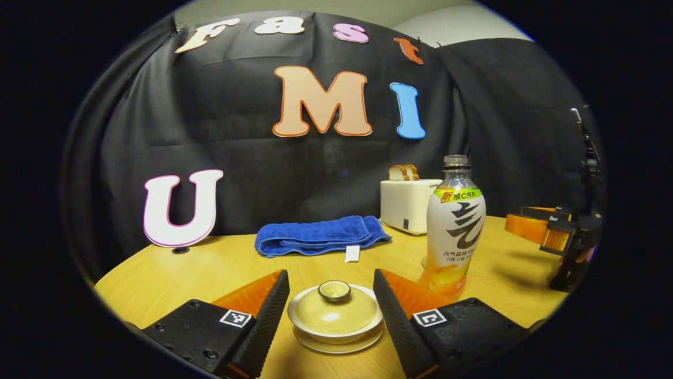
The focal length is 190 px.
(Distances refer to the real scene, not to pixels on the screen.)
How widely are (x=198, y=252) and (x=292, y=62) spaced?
0.878 m

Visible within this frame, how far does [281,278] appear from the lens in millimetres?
124

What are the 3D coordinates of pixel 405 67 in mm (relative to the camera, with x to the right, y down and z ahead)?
(397, -791, 786)

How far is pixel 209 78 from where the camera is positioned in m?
0.510

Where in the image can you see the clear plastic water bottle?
(455,228)

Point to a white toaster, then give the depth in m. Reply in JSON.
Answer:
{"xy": [408, 205], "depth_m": 0.558}

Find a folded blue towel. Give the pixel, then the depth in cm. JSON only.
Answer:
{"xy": [318, 235], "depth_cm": 51.2}

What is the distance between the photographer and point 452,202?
0.150 m

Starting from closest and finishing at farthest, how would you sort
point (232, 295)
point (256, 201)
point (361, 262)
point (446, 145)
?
point (232, 295), point (361, 262), point (256, 201), point (446, 145)

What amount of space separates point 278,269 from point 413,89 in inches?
42.28

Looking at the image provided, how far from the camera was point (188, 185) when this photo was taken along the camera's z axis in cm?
56.6

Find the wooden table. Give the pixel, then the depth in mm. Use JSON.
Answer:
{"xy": [205, 268], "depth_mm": 308}

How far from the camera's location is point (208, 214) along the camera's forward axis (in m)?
0.513

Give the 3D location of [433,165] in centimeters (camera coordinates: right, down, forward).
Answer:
(51.2, -14.4, 86.7)

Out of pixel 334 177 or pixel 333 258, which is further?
pixel 334 177

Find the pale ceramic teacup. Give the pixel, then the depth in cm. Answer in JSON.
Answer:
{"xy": [335, 326], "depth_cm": 10.7}

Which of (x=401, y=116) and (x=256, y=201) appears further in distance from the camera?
(x=401, y=116)

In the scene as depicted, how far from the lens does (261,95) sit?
1.937 feet

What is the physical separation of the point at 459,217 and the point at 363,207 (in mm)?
652

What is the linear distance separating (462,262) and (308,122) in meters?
0.672

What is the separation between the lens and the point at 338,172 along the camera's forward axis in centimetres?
74.2

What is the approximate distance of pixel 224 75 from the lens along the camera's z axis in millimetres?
529
